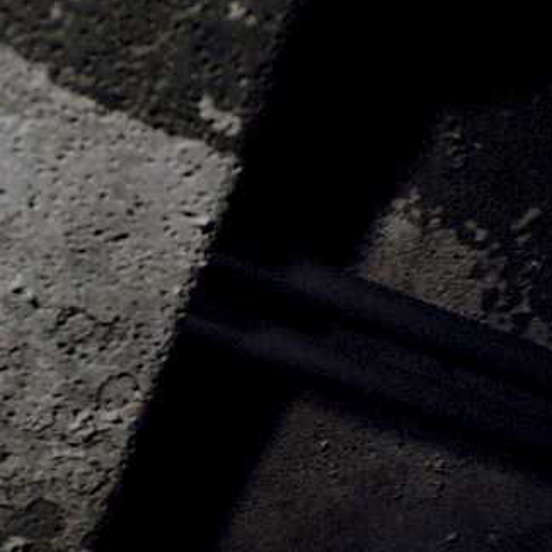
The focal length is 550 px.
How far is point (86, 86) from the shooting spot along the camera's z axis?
49cm

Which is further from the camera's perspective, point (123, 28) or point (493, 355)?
point (493, 355)

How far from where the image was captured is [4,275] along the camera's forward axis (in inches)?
20.6

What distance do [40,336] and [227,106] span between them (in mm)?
295

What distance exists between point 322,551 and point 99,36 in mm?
908

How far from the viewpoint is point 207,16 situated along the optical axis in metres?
0.49

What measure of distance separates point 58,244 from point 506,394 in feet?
2.48

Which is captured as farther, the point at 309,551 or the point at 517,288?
the point at 309,551

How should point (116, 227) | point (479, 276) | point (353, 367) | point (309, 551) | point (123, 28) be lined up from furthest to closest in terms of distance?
point (309, 551) > point (479, 276) > point (353, 367) > point (116, 227) > point (123, 28)

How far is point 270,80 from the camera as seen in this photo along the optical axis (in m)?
0.51

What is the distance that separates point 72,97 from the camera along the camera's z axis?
1.60 ft

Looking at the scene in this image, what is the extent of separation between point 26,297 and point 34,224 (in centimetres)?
8

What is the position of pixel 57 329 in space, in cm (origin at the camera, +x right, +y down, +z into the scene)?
(-23, 6, 55)

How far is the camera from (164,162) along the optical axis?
1.70ft

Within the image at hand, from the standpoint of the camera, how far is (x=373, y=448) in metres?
0.92

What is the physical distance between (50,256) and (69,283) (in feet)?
0.10

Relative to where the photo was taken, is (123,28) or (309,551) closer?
(123,28)

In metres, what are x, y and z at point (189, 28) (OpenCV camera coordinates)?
(-0.07, -0.20, 0.49)

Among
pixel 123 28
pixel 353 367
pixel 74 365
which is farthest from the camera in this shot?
pixel 353 367

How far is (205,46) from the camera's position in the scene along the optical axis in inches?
19.4

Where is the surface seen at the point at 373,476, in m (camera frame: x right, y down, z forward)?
(0.17, 0.36, 0.94)

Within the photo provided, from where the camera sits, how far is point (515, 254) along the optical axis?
0.85 metres

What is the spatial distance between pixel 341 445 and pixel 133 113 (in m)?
0.64
